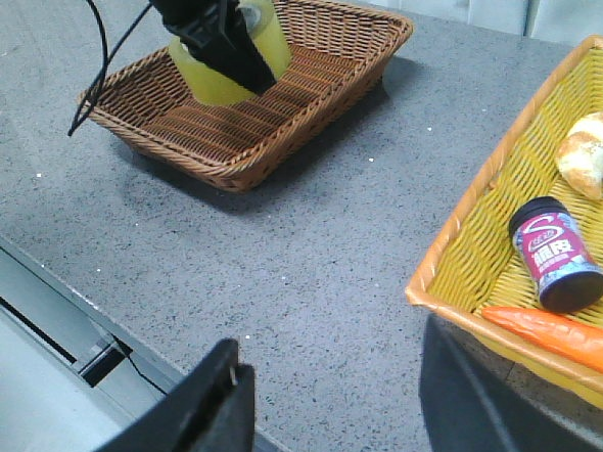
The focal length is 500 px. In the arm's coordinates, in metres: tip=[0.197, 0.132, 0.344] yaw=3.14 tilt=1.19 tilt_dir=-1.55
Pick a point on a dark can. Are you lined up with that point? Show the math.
Dark can: at (544, 232)
Where the gripper would land if it went straight down: below the image
Error right in the image ~ 0.148 m
Error up in the image ~ 0.211 m
Image right, in the arm's axes = (cos(yaw), sin(yaw)) = (cos(3.14), sin(3.14)) = (-1.000, 0.002)
Image up, in the arm's axes = (-sin(yaw), cos(yaw)) = (-0.002, -1.000)
Move = error right * image right + error up * image up = 0.148 * (-1.000, 0.002) + 0.211 * (-0.002, -1.000) = (-0.148, -0.211) m
Goal = tip + move = (0.197, 0.132) + (-0.148, -0.211) = (0.049, -0.079) m
Distance to move = sqrt((-0.148)**2 + (-0.211)**2) = 0.258 m
Lined up (within 0.02 m)? 0.258 >= 0.02, so no
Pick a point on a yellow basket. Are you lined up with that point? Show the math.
Yellow basket: at (471, 270)
Where the gripper would land if it went straight down: below the image
Error right in the image ~ 0.095 m
Error up in the image ~ 0.195 m
Image right, in the arm's axes = (cos(yaw), sin(yaw)) = (cos(3.14), sin(3.14)) = (-1.000, 0.002)
Image up, in the arm's axes = (-sin(yaw), cos(yaw)) = (-0.002, -1.000)
Move = error right * image right + error up * image up = 0.095 * (-1.000, 0.002) + 0.195 * (-0.002, -1.000) = (-0.095, -0.195) m
Goal = tip + move = (0.197, 0.132) + (-0.095, -0.195) = (0.102, -0.063) m
Distance to move = sqrt((-0.095)**2 + (-0.195)**2) = 0.217 m
Lined up (within 0.02 m)? 0.217 >= 0.02, so no
